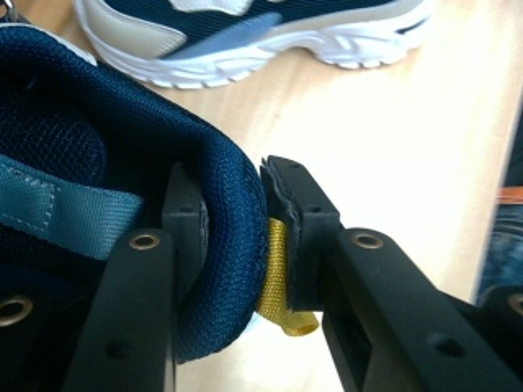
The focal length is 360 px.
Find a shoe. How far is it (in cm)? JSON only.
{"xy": [187, 44], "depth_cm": 19.0}
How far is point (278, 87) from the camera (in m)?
0.232
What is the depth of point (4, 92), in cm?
10.3
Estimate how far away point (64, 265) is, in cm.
10.1
